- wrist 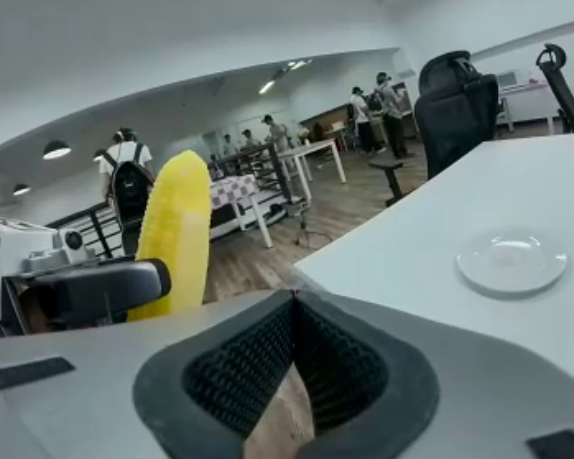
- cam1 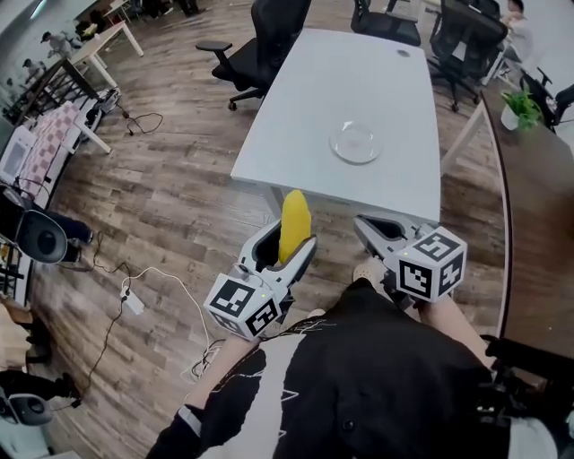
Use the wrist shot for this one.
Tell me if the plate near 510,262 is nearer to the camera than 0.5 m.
Yes.
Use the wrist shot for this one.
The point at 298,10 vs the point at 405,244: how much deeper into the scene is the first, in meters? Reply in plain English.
2.59 m.
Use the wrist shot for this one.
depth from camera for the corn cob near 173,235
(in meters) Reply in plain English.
About 0.15 m from the camera.
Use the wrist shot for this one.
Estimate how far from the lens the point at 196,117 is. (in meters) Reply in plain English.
Roughly 4.56 m from the viewpoint.
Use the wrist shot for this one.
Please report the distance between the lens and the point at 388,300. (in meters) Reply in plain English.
Roughly 0.34 m.
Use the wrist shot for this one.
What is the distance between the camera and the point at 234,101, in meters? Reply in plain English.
About 4.70 m.
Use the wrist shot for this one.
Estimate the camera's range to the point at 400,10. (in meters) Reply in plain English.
3.57 m.
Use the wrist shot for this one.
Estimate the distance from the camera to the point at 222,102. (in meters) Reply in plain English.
4.64 m or so.
